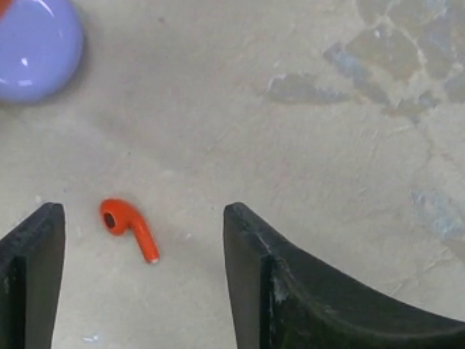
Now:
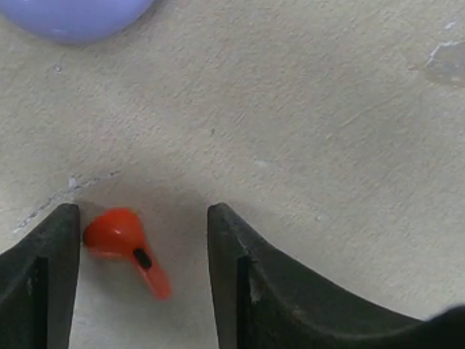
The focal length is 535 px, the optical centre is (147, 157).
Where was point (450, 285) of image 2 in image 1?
[326, 250]
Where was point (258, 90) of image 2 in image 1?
[155, 122]
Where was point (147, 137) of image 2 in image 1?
[85, 162]
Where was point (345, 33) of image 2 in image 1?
[206, 78]
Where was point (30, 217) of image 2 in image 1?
[12, 227]
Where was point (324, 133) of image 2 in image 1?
[206, 146]
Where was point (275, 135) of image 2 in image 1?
[172, 151]
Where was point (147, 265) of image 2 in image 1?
moved
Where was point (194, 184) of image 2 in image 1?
[122, 191]
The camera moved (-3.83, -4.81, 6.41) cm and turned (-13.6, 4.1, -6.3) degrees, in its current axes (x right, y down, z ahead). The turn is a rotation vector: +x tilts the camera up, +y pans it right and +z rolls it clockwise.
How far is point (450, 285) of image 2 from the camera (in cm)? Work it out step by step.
Match in image 1: (326, 250)
Lens distortion: too large to triangulate
Estimated depth ≈ 16.5 cm
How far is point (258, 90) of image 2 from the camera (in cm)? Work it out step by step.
Match in image 1: (155, 122)
Lens distortion: small
Without the rotation = (155, 122) rotated by (13.6, -4.1, 6.3) degrees = (127, -11)
Parallax in x = 127 - 258 = -131 px
Pixels from centre = 127 - 147 = -20 px
Depth = (focal length * move right - pixels from centre * move ahead) / parallax = (535 * (-3.83) - (-20) * 6.41) / (-131) = (-2049.05 - (-128.2)) / (-131) = -1920.85 / (-131) = 14.7 cm
